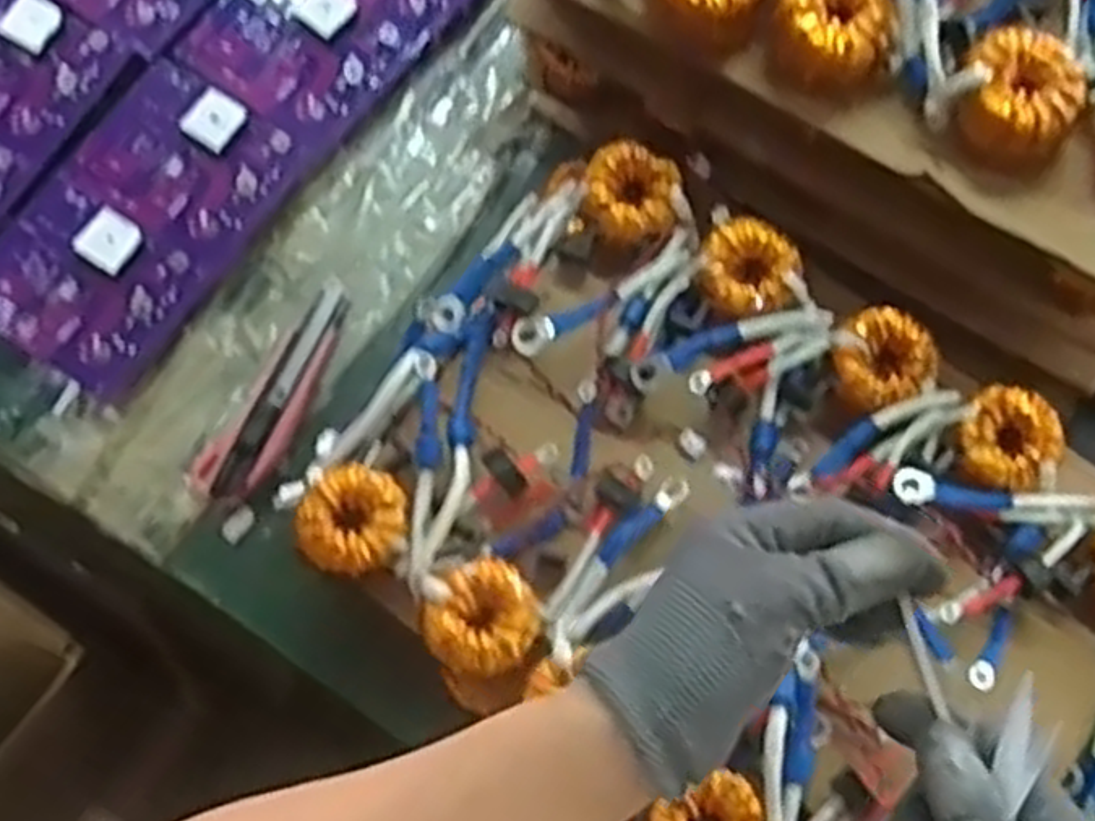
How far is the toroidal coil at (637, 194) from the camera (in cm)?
63.4
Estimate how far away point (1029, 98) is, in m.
0.533
